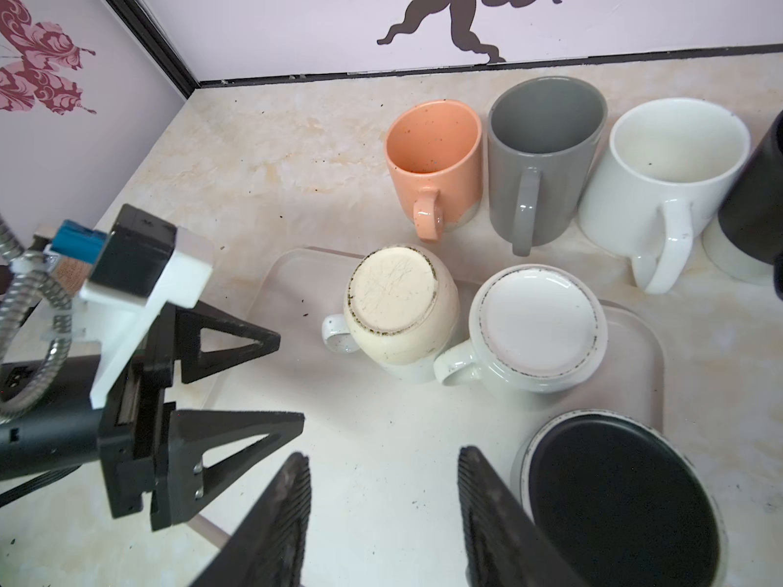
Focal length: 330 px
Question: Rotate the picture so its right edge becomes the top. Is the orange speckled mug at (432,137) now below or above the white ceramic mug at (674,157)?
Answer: below

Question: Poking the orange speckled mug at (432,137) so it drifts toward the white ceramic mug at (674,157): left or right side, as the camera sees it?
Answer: left

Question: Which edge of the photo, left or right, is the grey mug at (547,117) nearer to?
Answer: right

